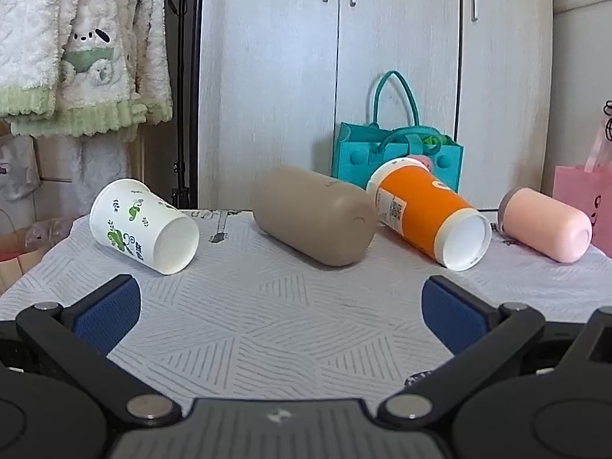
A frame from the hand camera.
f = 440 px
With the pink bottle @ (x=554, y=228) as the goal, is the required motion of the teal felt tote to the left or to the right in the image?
right
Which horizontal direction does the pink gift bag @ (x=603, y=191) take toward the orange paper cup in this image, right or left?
left
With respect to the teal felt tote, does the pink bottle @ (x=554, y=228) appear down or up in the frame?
down
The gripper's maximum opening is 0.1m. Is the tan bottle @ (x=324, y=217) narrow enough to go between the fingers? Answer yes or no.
yes
